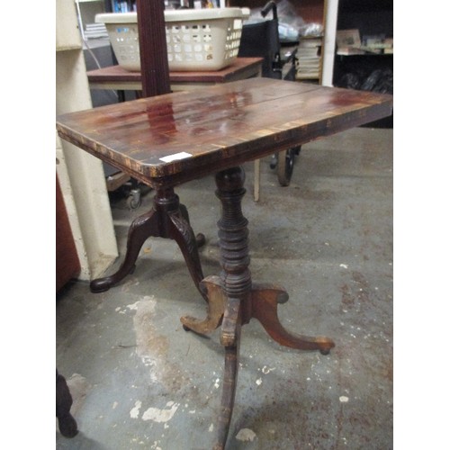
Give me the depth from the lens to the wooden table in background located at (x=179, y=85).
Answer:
Roughly 2.23 m
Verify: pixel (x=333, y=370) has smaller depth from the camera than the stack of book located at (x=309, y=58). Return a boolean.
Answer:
True
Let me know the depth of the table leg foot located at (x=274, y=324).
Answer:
Roughly 1.82 m
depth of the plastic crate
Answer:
Roughly 2.21 m
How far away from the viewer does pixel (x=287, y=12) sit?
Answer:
Roughly 3.83 m
